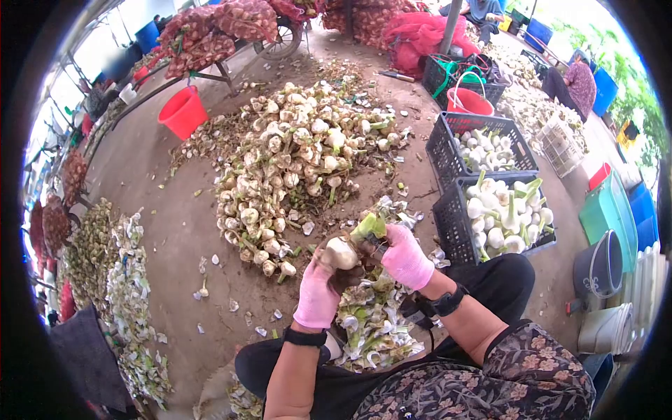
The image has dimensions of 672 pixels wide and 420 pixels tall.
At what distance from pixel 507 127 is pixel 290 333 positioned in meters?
1.14

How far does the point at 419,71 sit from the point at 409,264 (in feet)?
4.23

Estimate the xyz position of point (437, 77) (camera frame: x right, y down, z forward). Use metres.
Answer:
(0.520, -0.757, 1.013)

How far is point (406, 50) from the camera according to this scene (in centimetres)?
111.2

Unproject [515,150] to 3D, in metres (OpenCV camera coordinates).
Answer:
(0.799, -0.272, 0.769)

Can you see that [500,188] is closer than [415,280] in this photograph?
No

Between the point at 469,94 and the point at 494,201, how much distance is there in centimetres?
69.3

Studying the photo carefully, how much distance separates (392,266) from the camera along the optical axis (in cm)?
28.1

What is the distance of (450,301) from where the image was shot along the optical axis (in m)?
0.27

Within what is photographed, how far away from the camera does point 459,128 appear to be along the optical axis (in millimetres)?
812

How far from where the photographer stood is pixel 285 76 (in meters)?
1.22

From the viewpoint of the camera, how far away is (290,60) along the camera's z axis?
1.32 metres

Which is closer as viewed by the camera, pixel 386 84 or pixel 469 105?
pixel 469 105

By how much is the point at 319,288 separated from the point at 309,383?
0.17m

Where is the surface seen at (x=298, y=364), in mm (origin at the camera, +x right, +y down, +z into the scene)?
(-74, 233, 247)

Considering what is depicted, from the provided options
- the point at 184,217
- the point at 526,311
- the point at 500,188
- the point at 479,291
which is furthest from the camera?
the point at 184,217

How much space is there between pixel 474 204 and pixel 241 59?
2.03 meters

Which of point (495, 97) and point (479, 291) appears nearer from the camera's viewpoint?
point (479, 291)

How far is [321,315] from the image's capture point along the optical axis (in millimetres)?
276

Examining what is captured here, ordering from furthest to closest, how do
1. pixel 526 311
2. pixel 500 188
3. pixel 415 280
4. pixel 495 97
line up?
pixel 495 97, pixel 526 311, pixel 500 188, pixel 415 280

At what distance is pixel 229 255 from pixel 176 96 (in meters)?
0.98

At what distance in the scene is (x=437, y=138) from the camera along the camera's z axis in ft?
2.65

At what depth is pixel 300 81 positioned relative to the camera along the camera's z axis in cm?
117.2
